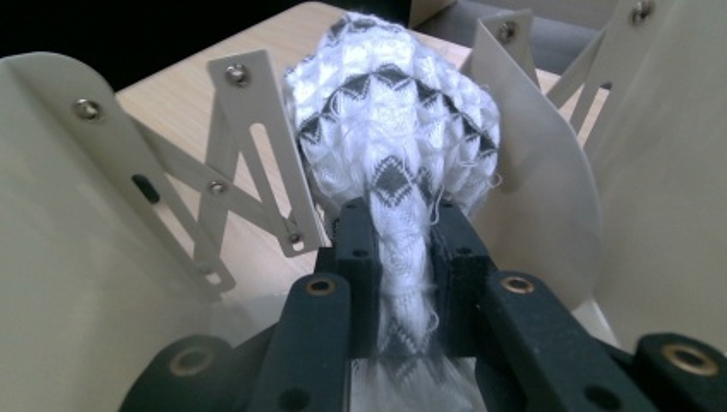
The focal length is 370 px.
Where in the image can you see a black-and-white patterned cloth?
(395, 129)

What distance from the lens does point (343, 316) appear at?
61 mm

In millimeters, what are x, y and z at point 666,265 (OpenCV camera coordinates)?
(145, 28, 176)

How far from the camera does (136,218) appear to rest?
17.4cm

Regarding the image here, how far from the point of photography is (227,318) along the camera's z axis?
0.236m

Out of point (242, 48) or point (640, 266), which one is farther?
point (242, 48)

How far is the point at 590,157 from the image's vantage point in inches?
8.24

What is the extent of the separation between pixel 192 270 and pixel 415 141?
168mm

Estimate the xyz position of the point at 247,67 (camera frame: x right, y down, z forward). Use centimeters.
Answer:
(-4.1, -4.9, 13.2)

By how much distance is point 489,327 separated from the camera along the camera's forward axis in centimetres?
7.3

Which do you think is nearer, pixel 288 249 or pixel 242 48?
pixel 288 249

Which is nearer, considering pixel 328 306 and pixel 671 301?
pixel 328 306

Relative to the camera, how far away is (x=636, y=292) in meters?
0.196

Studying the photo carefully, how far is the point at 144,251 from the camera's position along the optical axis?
0.593 feet

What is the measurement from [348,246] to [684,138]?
17.1 centimetres

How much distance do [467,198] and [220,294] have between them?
0.589ft

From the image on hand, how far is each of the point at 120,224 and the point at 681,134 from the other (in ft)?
0.824

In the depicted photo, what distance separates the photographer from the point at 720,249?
0.491ft
